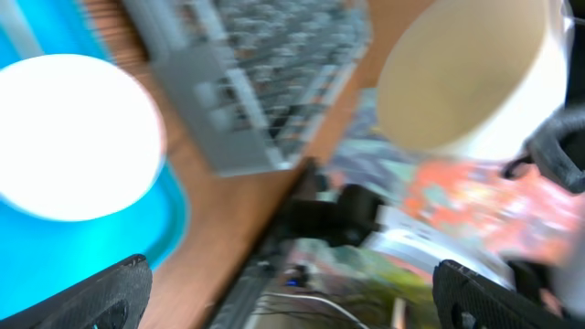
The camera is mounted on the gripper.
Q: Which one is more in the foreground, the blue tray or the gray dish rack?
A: When the blue tray and the gray dish rack are compared by distance to the camera, the closer is the blue tray.
